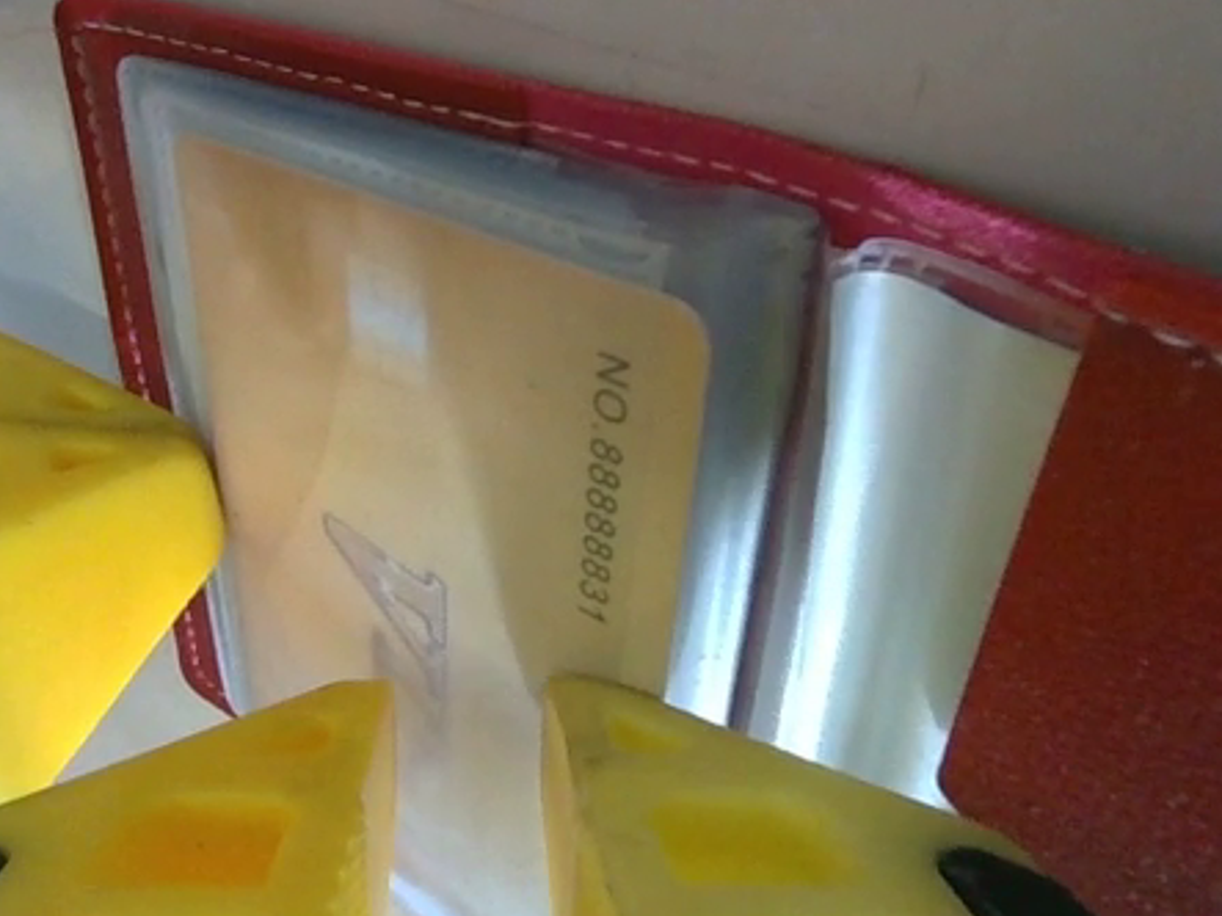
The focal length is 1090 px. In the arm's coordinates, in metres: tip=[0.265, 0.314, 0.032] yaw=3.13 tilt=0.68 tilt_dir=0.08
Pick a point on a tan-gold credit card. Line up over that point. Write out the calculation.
Tan-gold credit card: at (406, 406)
Spot straight below the gripper: (509, 694)
Error right in the image ~ -0.012 m
Error up in the image ~ 0.026 m
Image right, in the arm's axes = (cos(yaw), sin(yaw)) = (cos(3.13), sin(3.13)) = (-1.000, 0.012)
Image up, in the arm's axes = (-sin(yaw), cos(yaw)) = (-0.012, -1.000)
Move = error right * image right + error up * image up = -0.012 * (-1.000, 0.012) + 0.026 * (-0.012, -1.000) = (0.012, -0.026) m
New position = tip + move = (0.265, 0.314) + (0.012, -0.026) = (0.277, 0.288) m
Distance to move = sqrt(0.012**2 + (-0.026)**2) = 0.029 m
Lined up already (within 0.02 m)? 0.029 >= 0.02, so no
